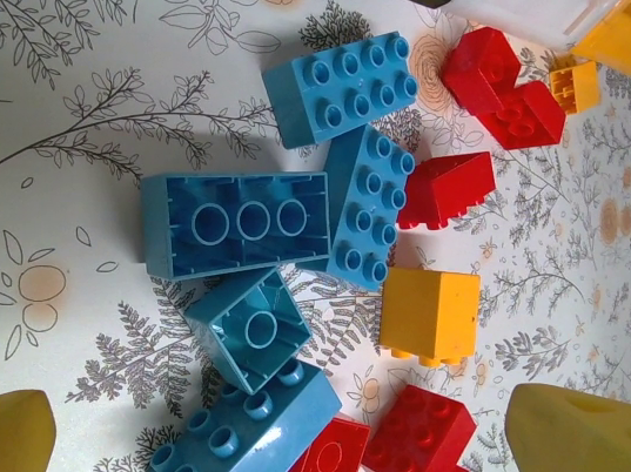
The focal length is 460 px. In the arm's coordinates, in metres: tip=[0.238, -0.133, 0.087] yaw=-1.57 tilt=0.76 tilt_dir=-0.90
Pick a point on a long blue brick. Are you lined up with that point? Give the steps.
Long blue brick: pixel (237, 222)
Spot straight below the gripper: (145, 342)
Error right in the picture: about 0.023 m
Error up in the picture: about 0.040 m
Picture right, in the arm's axes = (cos(yaw), sin(yaw)) = (cos(-1.57), sin(-1.57)) = (0.001, -1.000)
Picture up, in the arm's axes = (-sin(yaw), cos(yaw)) = (1.000, 0.001)
Move = error right * picture right + error up * picture up = 0.023 * (0.001, -1.000) + 0.040 * (1.000, 0.001) = (0.040, -0.023) m
Goal = tip + move = (0.238, -0.133) + (0.040, -0.023) = (0.278, -0.156) m
Distance to move = sqrt(0.040^2 + (-0.023)^2) = 0.046 m
Lined up (within 0.02 m)? 0.046 >= 0.02, so no
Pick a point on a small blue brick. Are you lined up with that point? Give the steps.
Small blue brick: pixel (255, 328)
Spot straight below the gripper: (145, 342)
Error right in the picture: about 0.033 m
Error up in the picture: about 0.004 m
Picture right, in the arm's axes = (cos(yaw), sin(yaw)) = (cos(-1.57), sin(-1.57)) = (0.001, -1.000)
Picture up, in the arm's axes = (-sin(yaw), cos(yaw)) = (1.000, 0.001)
Move = error right * picture right + error up * picture up = 0.033 * (0.001, -1.000) + 0.004 * (1.000, 0.001) = (0.004, -0.033) m
Goal = tip + move = (0.238, -0.133) + (0.004, -0.033) = (0.242, -0.166) m
Distance to move = sqrt(0.004^2 + (-0.033)^2) = 0.033 m
Lined up (within 0.02 m)? 0.033 >= 0.02, so no
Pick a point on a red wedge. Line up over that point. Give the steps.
Red wedge: pixel (452, 187)
Spot straight below the gripper: (145, 342)
Error right in the picture: about 0.129 m
Error up in the picture: about 0.055 m
Picture right, in the arm's axes = (cos(yaw), sin(yaw)) = (cos(-1.57), sin(-1.57)) = (0.001, -1.000)
Picture up, in the arm's axes = (-sin(yaw), cos(yaw)) = (1.000, 0.001)
Move = error right * picture right + error up * picture up = 0.129 * (0.001, -1.000) + 0.055 * (1.000, 0.001) = (0.055, -0.129) m
Goal = tip + move = (0.238, -0.133) + (0.055, -0.129) = (0.293, -0.262) m
Distance to move = sqrt(0.055^2 + (-0.129)^2) = 0.140 m
Lined up before moving (within 0.02 m)? 0.140 >= 0.02, so no
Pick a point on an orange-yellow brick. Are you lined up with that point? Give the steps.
Orange-yellow brick: pixel (429, 316)
Spot straight below the gripper: (145, 342)
Error right in the picture: about 0.118 m
Error up in the picture: about -0.001 m
Picture right, in the arm's axes = (cos(yaw), sin(yaw)) = (cos(-1.57), sin(-1.57)) = (0.001, -1.000)
Picture up, in the arm's axes = (-sin(yaw), cos(yaw)) = (1.000, 0.001)
Move = error right * picture right + error up * picture up = 0.118 * (0.001, -1.000) + (-0.001) * (1.000, 0.001) = (-0.001, -0.118) m
Goal = tip + move = (0.238, -0.133) + (-0.001, -0.118) = (0.237, -0.251) m
Distance to move = sqrt((-0.001)^2 + (-0.118)^2) = 0.118 m
Lined up (within 0.02 m)? 0.118 >= 0.02, so no
